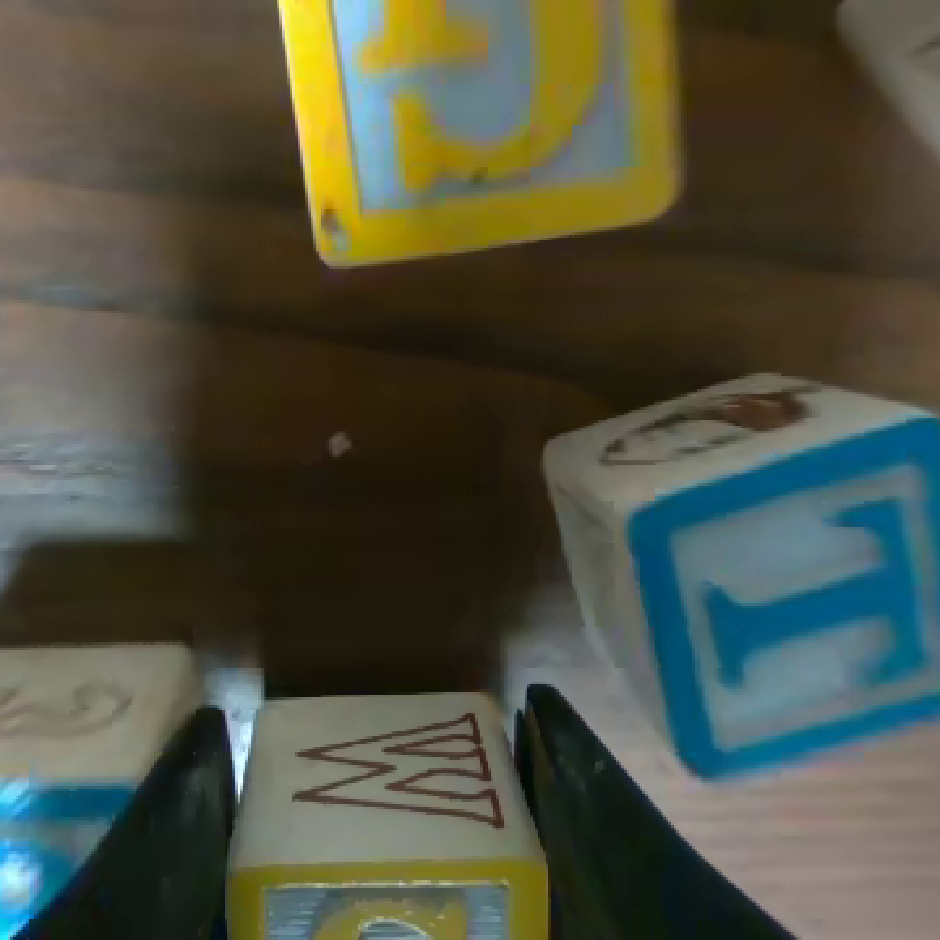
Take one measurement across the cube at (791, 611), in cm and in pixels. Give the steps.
True size: about 4.0 cm
Opposite edges: (725, 383), (829, 742)
Size in pixels = sqrt((829 - 725)^2 + (742 - 383)^2) = 374 px
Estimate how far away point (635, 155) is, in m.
0.068
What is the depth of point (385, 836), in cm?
7.6
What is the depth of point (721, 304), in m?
0.101
